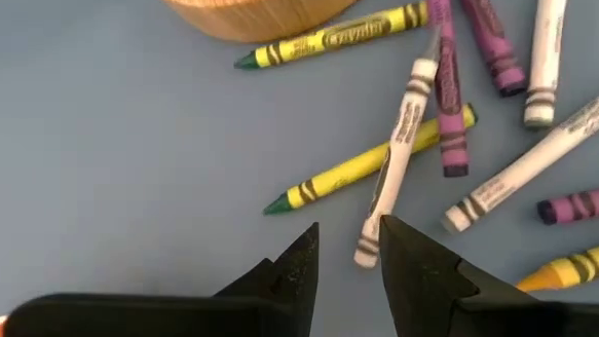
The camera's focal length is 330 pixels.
Along the optical axis, what's the offset from pixel (99, 284) to pixel (57, 50)?
(A) 18 mm
(B) 80 mm
(C) 38 mm
(D) 9 mm
(C)
Depth estimate for pixel (154, 290), please.
(A) 161 mm
(B) 89 mm
(C) 291 mm
(A)
How far off is pixel (15, 287) from whoever took this picture?
(A) 277 mm
(B) 194 mm
(C) 567 mm
(D) 396 mm
(B)
Tell me the distance from the viewpoint to pixel (541, 121).
(A) 173 mm
(B) 112 mm
(C) 72 mm
(D) 269 mm
(B)
What's the distance to pixel (578, 331) from the camera position?
(A) 15 mm
(B) 22 mm
(C) 10 mm
(D) 33 mm
(D)
Please tell me the depth of pixel (37, 230) as seen from the camera.
(A) 124 mm
(B) 195 mm
(C) 79 mm
(B)
Any idea how far pixel (99, 284) is from pixel (154, 290)?
(A) 36 mm
(B) 77 mm
(C) 17 mm
(D) 163 mm
(A)
